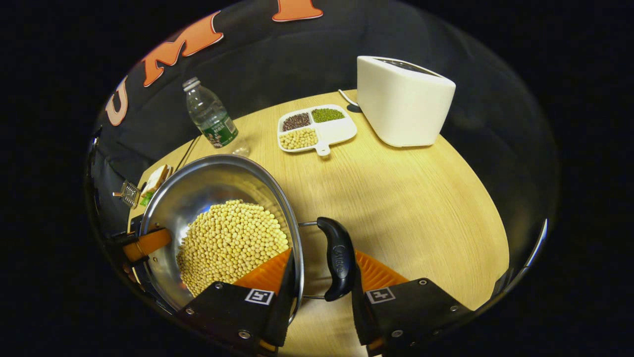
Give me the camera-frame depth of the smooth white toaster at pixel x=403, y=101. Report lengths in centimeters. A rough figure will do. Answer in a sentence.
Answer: In this image, the depth of the smooth white toaster at pixel x=403, y=101 is roughly 17 centimeters.
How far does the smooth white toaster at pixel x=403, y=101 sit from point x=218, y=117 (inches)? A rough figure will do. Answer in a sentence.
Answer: The distance from point x=218, y=117 to the smooth white toaster at pixel x=403, y=101 is 12 inches.
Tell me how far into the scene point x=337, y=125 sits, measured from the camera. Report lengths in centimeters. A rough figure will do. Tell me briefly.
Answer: The distance between the lens and point x=337, y=125 is 31 centimeters.
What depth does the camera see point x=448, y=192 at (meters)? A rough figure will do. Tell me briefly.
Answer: The distance from the camera to point x=448, y=192 is 0.19 meters.
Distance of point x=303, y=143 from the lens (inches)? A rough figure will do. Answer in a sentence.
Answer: From where the picture was taken, point x=303, y=143 is about 11 inches away.
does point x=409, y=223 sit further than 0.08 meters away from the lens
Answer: Yes.
